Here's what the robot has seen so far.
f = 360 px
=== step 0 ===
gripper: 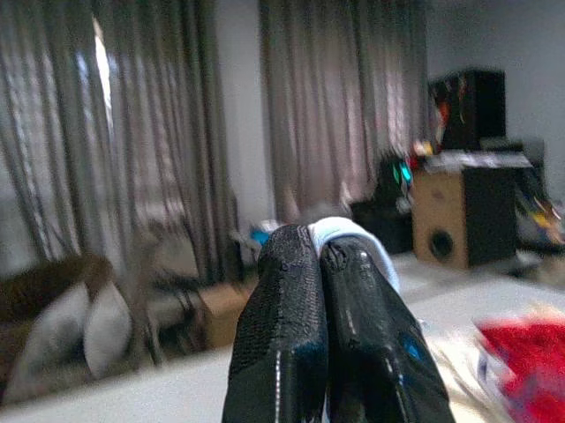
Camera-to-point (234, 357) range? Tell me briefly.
Point (234, 357) lies at roughly 62 millimeters from the camera.
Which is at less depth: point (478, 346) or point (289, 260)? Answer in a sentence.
Of point (478, 346) and point (289, 260), the camera is closer to point (289, 260).
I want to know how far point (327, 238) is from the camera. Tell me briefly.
Measured from the camera, point (327, 238) is 89 millimeters away.
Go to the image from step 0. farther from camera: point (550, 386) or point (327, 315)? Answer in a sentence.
Between point (550, 386) and point (327, 315), the one lying at greater depth is point (550, 386).
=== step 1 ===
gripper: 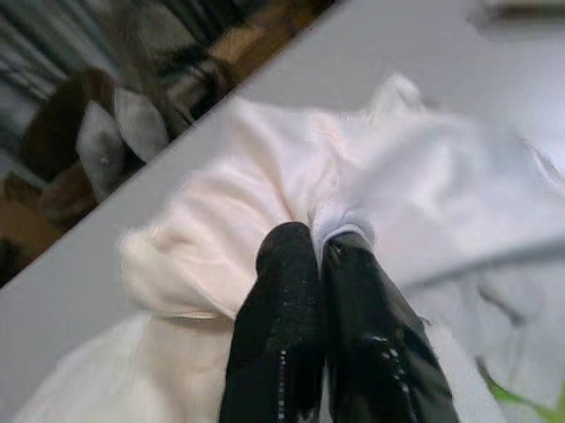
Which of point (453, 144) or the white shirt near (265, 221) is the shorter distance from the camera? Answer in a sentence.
Comparing point (453, 144) and the white shirt near (265, 221), the smaller distance from the camera belongs to the white shirt near (265, 221).
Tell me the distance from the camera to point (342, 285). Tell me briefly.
Along the camera's viewing axis, point (342, 285) is 67 millimeters out.
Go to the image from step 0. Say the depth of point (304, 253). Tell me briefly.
The camera is separated from point (304, 253) by 79 millimeters.
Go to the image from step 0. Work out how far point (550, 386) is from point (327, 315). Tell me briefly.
From point (550, 386) to point (327, 315) it is 517 millimeters.
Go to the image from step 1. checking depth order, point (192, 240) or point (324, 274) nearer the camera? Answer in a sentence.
Of point (324, 274) and point (192, 240), the one nearer the lens is point (324, 274).
